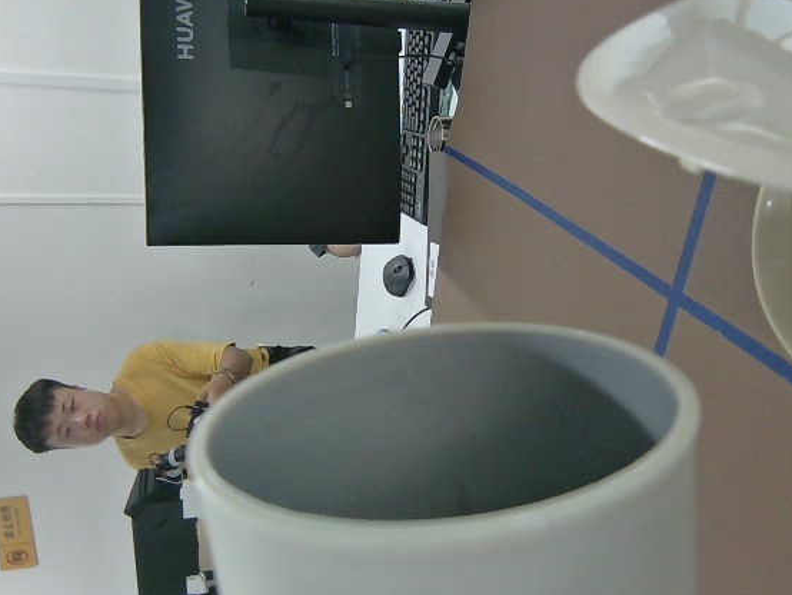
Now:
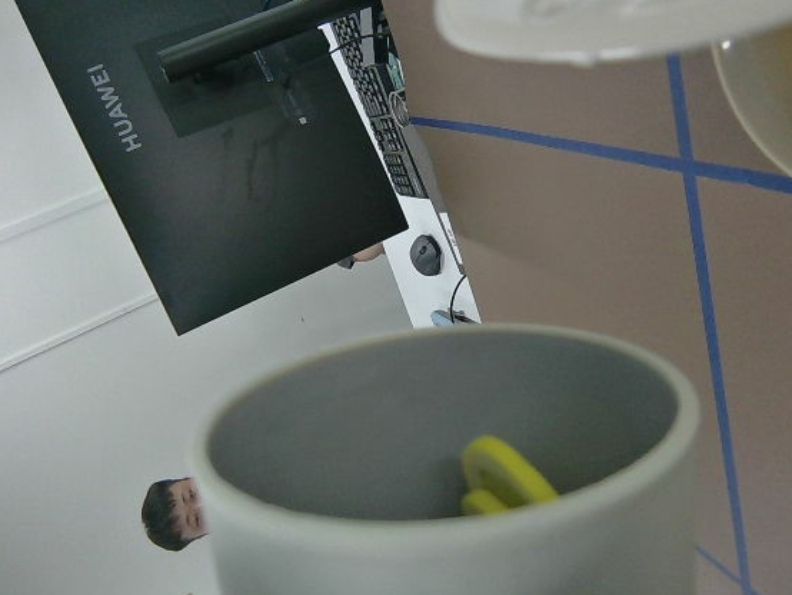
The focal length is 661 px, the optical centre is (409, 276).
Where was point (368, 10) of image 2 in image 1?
[448, 35]
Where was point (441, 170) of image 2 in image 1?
[451, 205]
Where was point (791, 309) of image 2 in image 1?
[710, 457]
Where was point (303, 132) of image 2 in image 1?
[343, 115]
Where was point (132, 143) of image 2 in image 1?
[185, 52]
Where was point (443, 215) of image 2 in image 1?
[434, 246]
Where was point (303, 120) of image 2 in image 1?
[348, 105]
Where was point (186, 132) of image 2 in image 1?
[239, 65]
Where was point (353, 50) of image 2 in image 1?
[416, 63]
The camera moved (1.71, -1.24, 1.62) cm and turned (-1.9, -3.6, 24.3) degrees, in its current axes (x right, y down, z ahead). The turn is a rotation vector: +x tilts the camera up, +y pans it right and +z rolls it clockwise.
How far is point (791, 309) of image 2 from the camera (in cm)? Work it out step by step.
In image 1: (710, 457)
Lens distortion: small
With the camera's turn undone = (710, 457) rotated by (1.9, 3.6, -24.3) degrees = (804, 288)
Disparity in y = 288 − 309 = -21 px
Pixels from centre = 288 − 276 = 12 px
Depth = (focal length × move down − pixels from centre × move ahead) / disparity = (661 × (-1.24) − 12 × 1.62) / (-21) = (-819.64 − 19.44) / (-21) = -839.08 / (-21) = 40.0 cm
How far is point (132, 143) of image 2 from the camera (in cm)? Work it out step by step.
In image 1: (185, 52)
Lens distortion: small
With the camera's turn undone = (185, 52) rotated by (1.9, 3.6, -24.3) degrees = (152, 136)
Disparity in x = 152 − 132 = 20 px
Pixels from centre = 152 − 409 = -257 px
Depth = (focal length × move right − pixels from centre × move ahead) / disparity = (661 × 1.71 − (-257) × 1.62) / 20 = (1130.31 − (-416.34)) / 20 = 1546.65 / 20 = 77.3 cm
